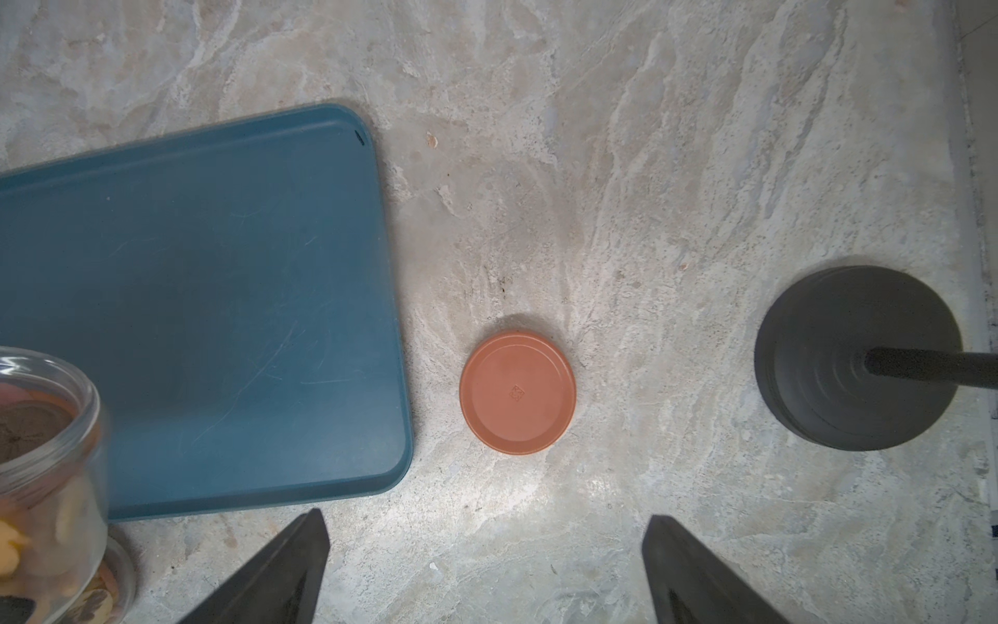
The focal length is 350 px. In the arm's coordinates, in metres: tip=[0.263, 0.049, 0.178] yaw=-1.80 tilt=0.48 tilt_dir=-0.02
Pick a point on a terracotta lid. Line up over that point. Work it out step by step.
Terracotta lid: pixel (517, 380)
Spot straight below the gripper: (508, 410)
Offset right in the picture ≈ 0.007 m
Offset up in the picture ≈ 0.020 m
Picture right, in the arm's axes = (cos(yaw), sin(yaw)) = (cos(-1.80), sin(-1.80)) = (-0.227, -0.974)
Picture up, in the arm's axes = (-sin(yaw), cos(yaw)) = (0.974, -0.227)
Move = offset right × picture right + offset up × picture up = 0.007 × (-0.227, -0.974) + 0.020 × (0.974, -0.227) = (0.018, -0.011) m
Goal = tip + move = (0.263, 0.049) + (0.018, -0.011) = (0.281, 0.038) m
Length of the move = √(0.018² + (-0.011)²) = 0.021 m
Already lined up (within 0.02 m)? 0.021 ≥ 0.02, so no
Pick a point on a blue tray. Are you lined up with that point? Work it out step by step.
Blue tray: pixel (195, 267)
Spot straight below the gripper: (508, 410)
Offset right in the picture ≈ -0.249 m
Offset up in the picture ≈ 0.097 m
Picture right, in the arm's axes = (cos(yaw), sin(yaw)) = (cos(-1.80), sin(-1.80)) = (-0.227, -0.974)
Picture up, in the arm's axes = (-sin(yaw), cos(yaw)) = (0.974, -0.227)
Move = offset right × picture right + offset up × picture up = -0.249 × (-0.227, -0.974) + 0.097 × (0.974, -0.227) = (0.151, 0.221) m
Goal = tip + move = (0.263, 0.049) + (0.151, 0.221) = (0.414, 0.270) m
Length of the move = √(0.151² + 0.221²) = 0.268 m
Lined up (within 0.02 m)? 0.268 ≥ 0.02, so no
